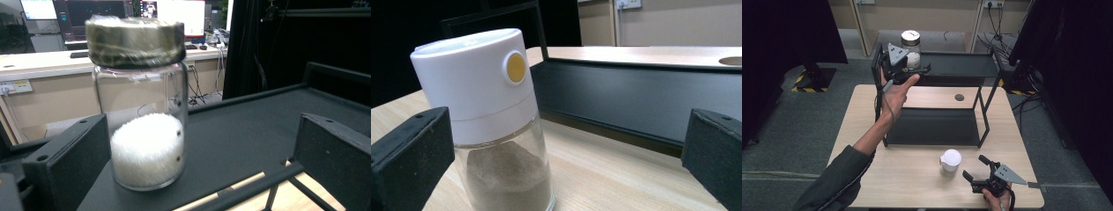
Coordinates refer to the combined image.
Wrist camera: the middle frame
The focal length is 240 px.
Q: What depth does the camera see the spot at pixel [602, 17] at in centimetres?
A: 173.9
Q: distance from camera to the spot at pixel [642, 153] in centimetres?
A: 21.3
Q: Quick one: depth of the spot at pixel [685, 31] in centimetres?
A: 145.2
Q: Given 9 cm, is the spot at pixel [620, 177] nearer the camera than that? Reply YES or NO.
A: NO
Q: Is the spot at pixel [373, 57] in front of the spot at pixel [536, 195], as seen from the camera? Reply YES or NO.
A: NO
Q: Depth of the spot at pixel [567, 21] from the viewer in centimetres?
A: 149.2
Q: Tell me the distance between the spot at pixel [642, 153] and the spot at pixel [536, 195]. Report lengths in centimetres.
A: 11.4
